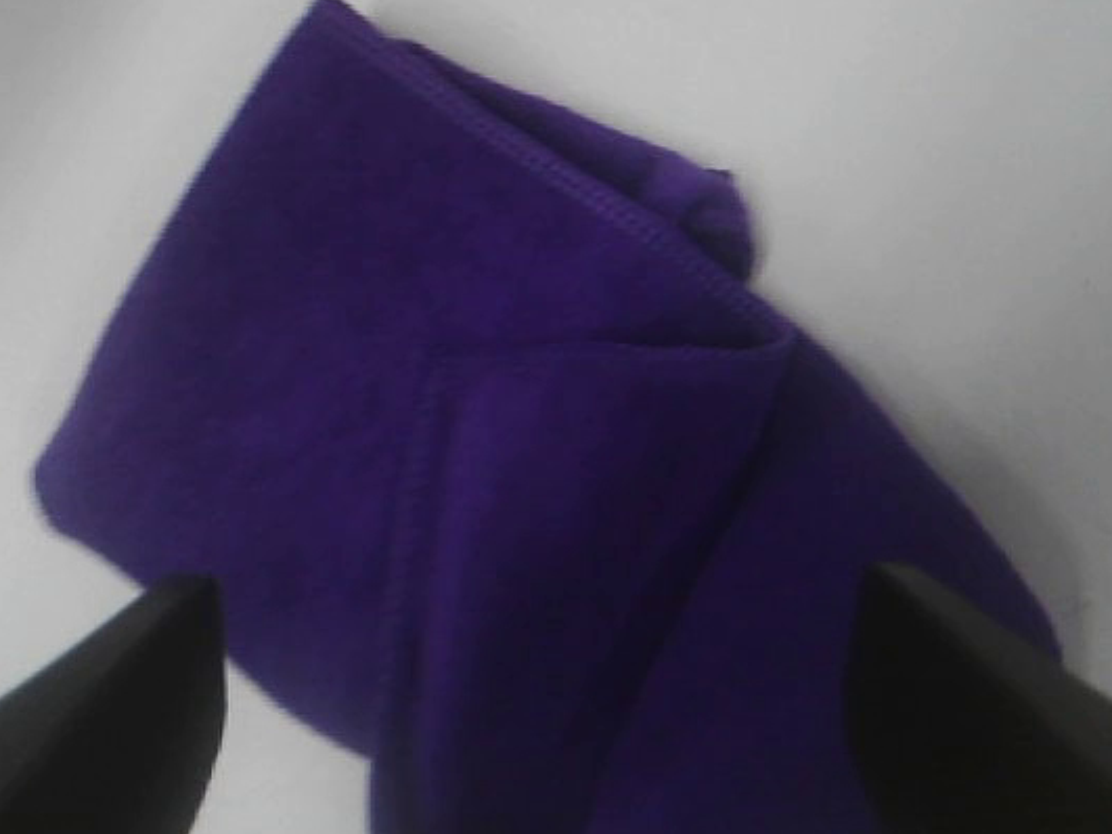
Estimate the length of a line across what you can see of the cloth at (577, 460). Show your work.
Actual size ≈ 12.6 cm
Edges: (294, 709), (760, 300)
Apparent size = √((760 - 294)² + (709 - 300)²) = 620 px
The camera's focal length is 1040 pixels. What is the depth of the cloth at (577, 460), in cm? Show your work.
Distance from the camera = focal length × actual size / apparent size = 1040 × 12.6 / 620 = 21.1 cm
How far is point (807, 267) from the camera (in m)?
0.221
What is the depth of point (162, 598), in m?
0.109
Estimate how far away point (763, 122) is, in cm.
22.7
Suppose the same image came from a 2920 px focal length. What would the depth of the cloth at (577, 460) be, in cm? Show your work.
Distance from the camera = focal length × actual size / apparent size = 2920 × 12.6 / 620 = 59.3 cm
